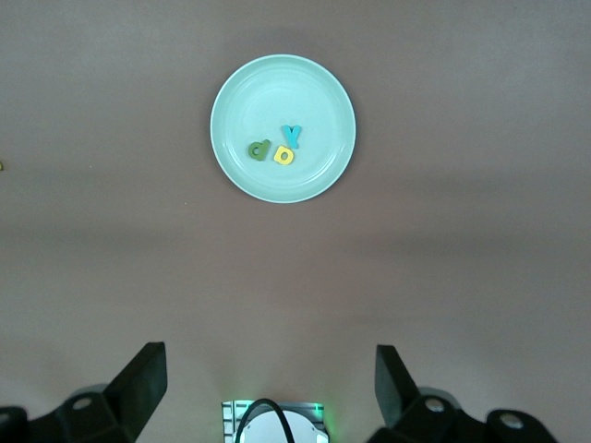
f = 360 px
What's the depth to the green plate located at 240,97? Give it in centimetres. 48.7
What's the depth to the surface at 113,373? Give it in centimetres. 66.0
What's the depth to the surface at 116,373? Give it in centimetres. 66.0
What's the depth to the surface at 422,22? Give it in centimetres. 46.2
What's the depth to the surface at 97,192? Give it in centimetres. 54.3
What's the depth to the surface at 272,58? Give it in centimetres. 45.3
